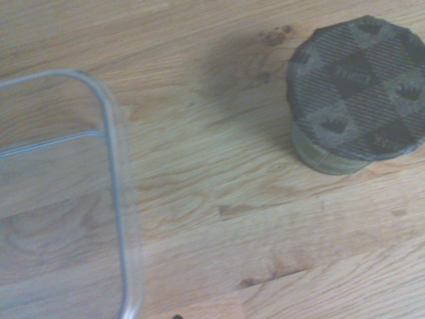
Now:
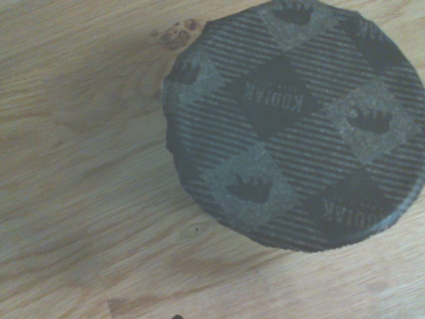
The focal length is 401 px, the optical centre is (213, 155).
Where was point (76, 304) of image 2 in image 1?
[199, 205]
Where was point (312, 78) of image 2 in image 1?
[376, 66]
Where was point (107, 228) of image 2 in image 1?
[221, 161]
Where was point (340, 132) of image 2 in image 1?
[390, 98]
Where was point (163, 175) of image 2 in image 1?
[260, 131]
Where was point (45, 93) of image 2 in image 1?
[184, 69]
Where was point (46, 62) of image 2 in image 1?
[185, 49]
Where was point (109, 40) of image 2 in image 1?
[229, 37]
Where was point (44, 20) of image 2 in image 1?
[185, 20]
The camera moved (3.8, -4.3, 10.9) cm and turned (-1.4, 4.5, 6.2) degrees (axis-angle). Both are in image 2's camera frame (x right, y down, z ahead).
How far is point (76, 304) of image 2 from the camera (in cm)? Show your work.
Same point in image 1: (199, 205)
Lens distortion: small
With the camera's turn undone = (199, 205) rotated by (1.4, -4.5, -6.2) degrees = (172, 198)
Disparity in y = 198 - 304 = -106 px
Pixels from centre = 198 - 155 = 43 px
Depth = (focal length × move down - pixels from centre × move ahead) / disparity = (401 × (-4.3) - 43 × 10.9) / (-106) = (-1724.3 - 468.7) / (-106) = -2193 / (-106) = 20.7 cm
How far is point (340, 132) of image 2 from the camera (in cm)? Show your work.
Same point in image 1: (390, 98)
Lens distortion: small
With the camera's turn undone = (390, 98) rotated by (1.4, -4.5, -6.2) degrees = (347, 73)
Disparity in y = 73 - 132 = -59 px
Pixels from centre = 73 - 155 = -82 px
Depth = (focal length × move down - pixels from centre × move ahead) / disparity = (401 × (-4.3) - (-82) × 10.9) / (-59) = (-1724.3 - (-893.8)) / (-59) = -830.5 / (-59) = 14.1 cm
